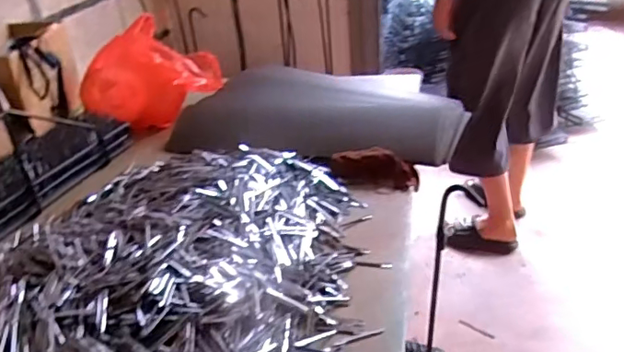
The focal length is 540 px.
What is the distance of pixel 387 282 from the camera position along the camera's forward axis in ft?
2.57

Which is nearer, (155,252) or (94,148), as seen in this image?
(155,252)

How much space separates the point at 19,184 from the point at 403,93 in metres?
0.85

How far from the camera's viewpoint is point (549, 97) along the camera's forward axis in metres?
1.56

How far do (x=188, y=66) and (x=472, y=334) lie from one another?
39.06 inches

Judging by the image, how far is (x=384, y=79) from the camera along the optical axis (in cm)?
143.6

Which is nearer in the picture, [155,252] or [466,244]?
[155,252]

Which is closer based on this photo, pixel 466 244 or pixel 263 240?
pixel 263 240

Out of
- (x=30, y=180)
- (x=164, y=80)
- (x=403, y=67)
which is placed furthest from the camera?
(x=403, y=67)

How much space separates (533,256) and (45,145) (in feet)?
4.32

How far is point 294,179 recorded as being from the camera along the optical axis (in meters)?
1.01

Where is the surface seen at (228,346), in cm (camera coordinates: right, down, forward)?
(-10.2, 20.8, 66.0)

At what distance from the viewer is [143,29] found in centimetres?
143.0

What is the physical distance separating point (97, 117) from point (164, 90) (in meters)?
0.19

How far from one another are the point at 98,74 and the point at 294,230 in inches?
30.71

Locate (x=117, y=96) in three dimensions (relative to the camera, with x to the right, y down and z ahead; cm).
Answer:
(-48.0, -19.6, 133.4)

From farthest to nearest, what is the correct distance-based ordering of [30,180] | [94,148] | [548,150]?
[548,150] > [94,148] > [30,180]

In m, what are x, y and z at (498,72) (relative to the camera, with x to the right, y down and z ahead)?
(0.484, -0.269, 1.405)

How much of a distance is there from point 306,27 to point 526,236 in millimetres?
958

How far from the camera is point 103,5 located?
181.2cm

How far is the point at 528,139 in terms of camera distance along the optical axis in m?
1.62

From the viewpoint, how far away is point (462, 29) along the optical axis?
1390 millimetres

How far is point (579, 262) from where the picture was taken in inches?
60.19
